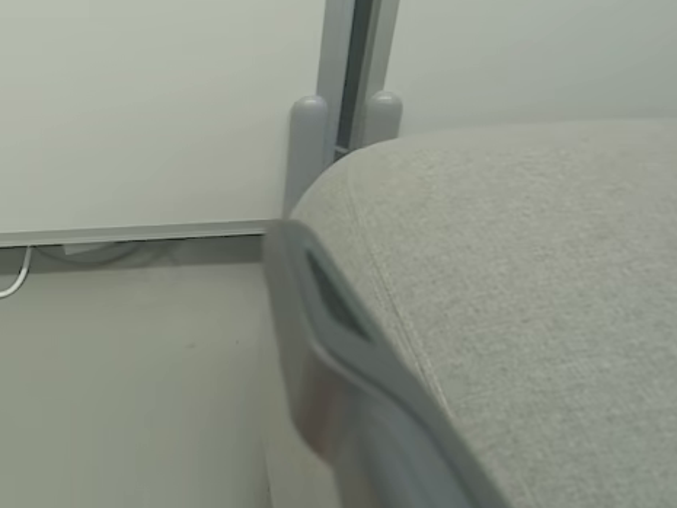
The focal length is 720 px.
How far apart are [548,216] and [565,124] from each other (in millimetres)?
155

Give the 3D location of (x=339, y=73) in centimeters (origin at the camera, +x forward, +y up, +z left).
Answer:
(77.6, 19.2, -0.1)

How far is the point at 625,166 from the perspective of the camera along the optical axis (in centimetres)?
46.4

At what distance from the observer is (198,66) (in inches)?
28.49

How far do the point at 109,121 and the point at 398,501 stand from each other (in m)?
0.72

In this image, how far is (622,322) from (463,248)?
80mm

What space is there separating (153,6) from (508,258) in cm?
45.4

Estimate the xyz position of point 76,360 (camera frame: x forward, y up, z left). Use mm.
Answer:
(754, -120, 284)

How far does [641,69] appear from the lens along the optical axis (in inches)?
34.02

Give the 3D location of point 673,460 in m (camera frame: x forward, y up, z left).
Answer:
(0.293, -0.072, -0.113)

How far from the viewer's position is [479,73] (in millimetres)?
819

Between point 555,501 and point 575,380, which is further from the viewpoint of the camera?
point 575,380

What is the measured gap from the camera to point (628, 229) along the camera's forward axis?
404 millimetres

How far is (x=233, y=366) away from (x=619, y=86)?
0.52 meters

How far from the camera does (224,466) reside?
68.5cm

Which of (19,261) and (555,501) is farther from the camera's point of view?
(19,261)

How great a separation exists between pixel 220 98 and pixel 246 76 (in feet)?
0.12

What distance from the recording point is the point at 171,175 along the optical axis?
0.80m

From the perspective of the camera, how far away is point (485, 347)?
34.2 centimetres

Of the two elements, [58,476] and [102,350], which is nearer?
[58,476]

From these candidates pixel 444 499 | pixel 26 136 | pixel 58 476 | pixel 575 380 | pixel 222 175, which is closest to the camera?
pixel 444 499

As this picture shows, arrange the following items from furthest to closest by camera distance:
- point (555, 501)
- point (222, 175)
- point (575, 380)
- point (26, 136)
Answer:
point (222, 175)
point (26, 136)
point (575, 380)
point (555, 501)

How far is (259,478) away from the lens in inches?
26.83
